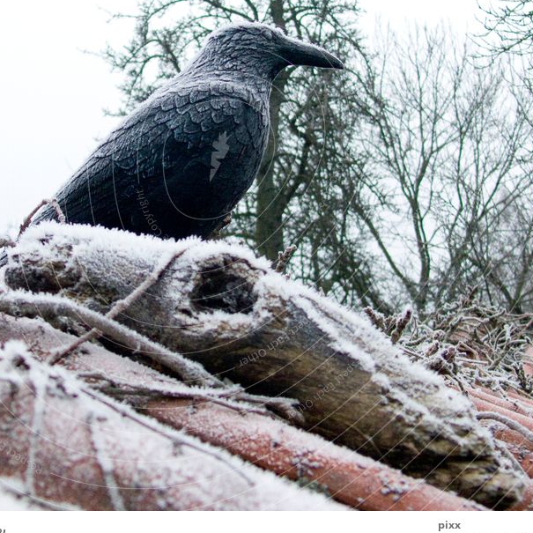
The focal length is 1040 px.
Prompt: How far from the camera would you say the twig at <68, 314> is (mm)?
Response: 751 millimetres

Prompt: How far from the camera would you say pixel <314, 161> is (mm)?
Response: 1284 millimetres

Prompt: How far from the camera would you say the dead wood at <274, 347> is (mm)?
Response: 758 millimetres

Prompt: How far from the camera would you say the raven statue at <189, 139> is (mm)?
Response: 1002 millimetres

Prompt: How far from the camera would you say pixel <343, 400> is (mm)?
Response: 750 millimetres

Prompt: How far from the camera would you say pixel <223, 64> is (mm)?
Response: 1081 millimetres

